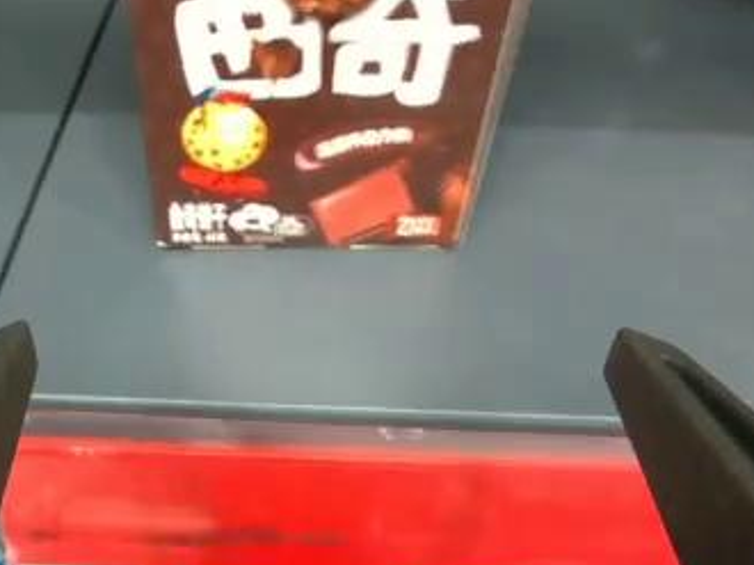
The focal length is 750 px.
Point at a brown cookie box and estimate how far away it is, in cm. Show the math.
Location: (323, 99)
Opposite edges: (142, 105), (499, 105)
Size in the image = 499 - 142 = 357 px
Actual size ≈ 8.9 cm
Depth = focal length · actual size / size in the image = 750 · 8.9 / 357 = 18.7 cm
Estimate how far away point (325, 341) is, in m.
0.202
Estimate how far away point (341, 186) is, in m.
0.204
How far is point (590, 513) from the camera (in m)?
0.183
